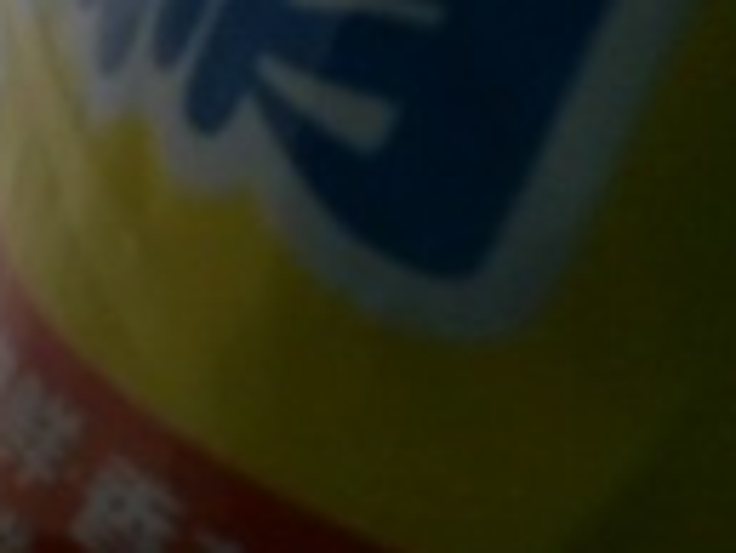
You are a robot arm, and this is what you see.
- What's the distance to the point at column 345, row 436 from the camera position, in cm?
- 5.4 centimeters
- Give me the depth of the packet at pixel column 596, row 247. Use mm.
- 51 millimeters
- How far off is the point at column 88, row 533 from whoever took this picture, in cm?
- 5.9 centimeters
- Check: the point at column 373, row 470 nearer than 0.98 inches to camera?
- no
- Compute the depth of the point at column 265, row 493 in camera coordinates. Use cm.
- 5.5 centimeters
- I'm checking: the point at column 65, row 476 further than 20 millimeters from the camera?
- yes
